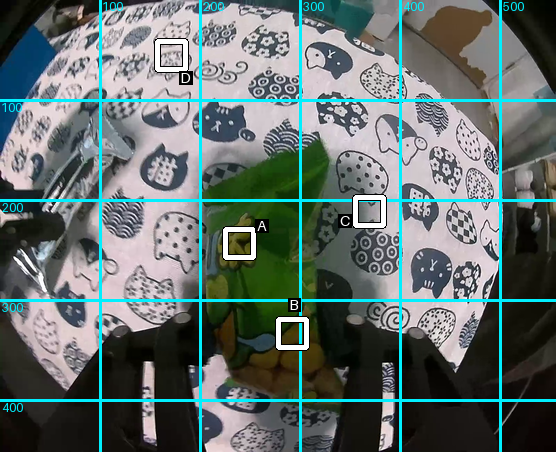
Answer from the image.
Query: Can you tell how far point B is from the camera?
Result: Point B sits about 7.7 cm away.
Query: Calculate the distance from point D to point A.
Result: approx 18.7 cm
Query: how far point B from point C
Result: Approximately 9.8 cm.
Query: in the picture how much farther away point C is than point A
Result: Approximately 5.3 cm.
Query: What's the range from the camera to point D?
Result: The depth is 13.5 cm.
